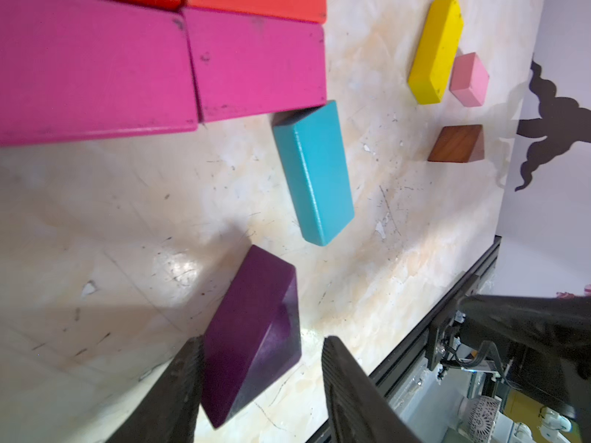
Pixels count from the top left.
Prompt: Say the depth of the purple triangle block at column 248, row 330. Reply in plain English.
Response: Roughly 9.6 centimeters from the viewpoint.

Prompt: how far left-right is the purple triangle block at column 248, row 330 relative to the hand
Reply in plain English.
Response: Estimate: 0.4 centimeters left.

Prompt: Gripper frame: the purple triangle block at column 248, row 330's up/down offset from the tool axis? Reply in plain English.
Response: Around 0.7 centimeters up, I think.

